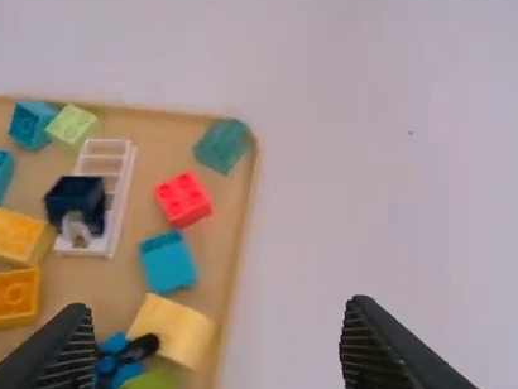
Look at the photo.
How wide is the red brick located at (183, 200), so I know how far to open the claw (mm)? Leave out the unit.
35
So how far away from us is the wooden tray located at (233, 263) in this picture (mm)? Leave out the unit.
345
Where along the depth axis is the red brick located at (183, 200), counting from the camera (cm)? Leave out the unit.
35.9
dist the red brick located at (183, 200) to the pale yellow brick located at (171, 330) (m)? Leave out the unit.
0.093
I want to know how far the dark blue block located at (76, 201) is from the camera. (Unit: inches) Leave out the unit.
13.0
